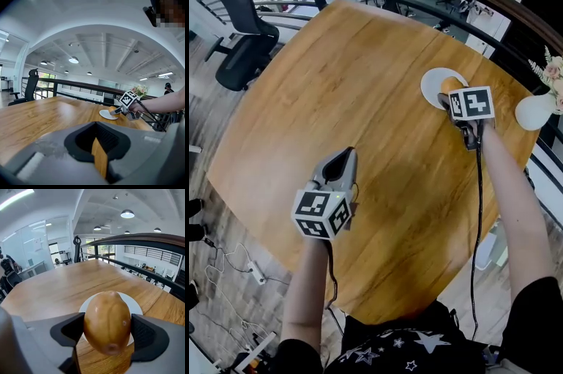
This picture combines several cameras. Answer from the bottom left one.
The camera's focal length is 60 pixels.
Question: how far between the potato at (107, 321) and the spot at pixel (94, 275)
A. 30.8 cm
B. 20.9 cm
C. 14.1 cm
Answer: A

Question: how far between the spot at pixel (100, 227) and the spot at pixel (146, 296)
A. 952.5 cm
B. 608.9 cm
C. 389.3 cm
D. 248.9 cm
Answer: B

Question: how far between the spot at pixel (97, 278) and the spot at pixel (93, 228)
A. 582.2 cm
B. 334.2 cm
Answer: A

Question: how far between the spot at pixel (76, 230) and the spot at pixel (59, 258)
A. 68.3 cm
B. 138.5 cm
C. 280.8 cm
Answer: C

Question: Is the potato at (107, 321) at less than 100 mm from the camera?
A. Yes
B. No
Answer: A

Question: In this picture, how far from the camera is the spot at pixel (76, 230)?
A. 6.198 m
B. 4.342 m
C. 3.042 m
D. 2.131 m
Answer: B

